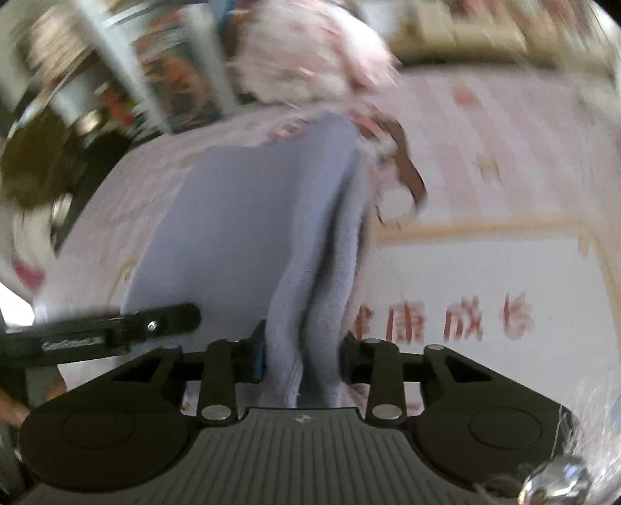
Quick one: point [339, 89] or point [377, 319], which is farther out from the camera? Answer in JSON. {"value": "point [339, 89]"}
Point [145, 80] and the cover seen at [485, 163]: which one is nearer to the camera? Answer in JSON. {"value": "cover seen at [485, 163]"}
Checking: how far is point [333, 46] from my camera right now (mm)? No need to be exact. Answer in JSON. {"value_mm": 303}
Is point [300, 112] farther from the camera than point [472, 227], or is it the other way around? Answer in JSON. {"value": "point [300, 112]"}
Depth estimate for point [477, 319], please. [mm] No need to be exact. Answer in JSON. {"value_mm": 153}
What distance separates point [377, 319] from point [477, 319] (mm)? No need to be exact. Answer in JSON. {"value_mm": 65}
